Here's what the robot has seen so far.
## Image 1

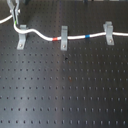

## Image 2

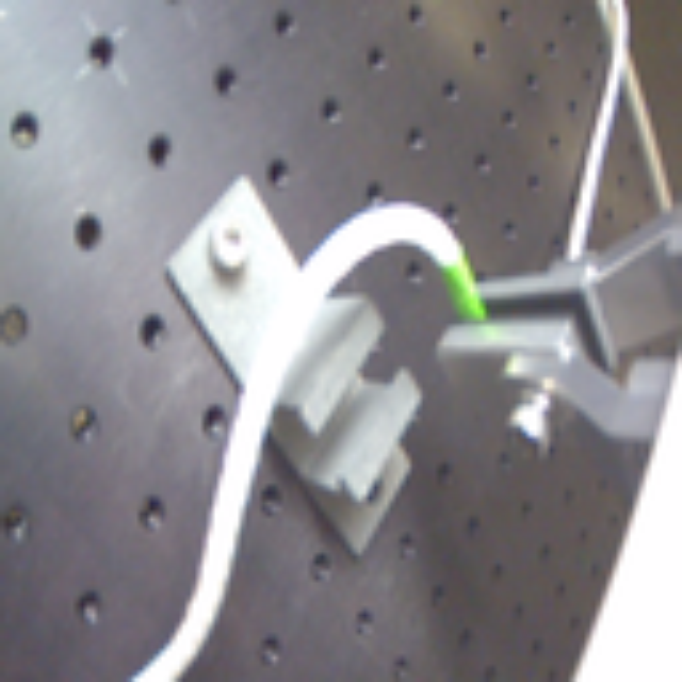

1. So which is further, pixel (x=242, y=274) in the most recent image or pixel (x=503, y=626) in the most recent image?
pixel (x=503, y=626) in the most recent image
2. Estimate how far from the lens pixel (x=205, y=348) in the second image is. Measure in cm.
14.4 cm
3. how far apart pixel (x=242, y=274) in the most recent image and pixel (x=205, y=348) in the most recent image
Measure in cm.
1.8 cm
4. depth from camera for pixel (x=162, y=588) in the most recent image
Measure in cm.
13.7 cm
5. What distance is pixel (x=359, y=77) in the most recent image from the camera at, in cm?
17.3 cm
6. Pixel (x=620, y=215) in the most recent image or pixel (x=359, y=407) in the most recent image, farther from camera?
pixel (x=620, y=215) in the most recent image
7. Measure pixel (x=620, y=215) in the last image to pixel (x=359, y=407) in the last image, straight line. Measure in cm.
20.1 cm
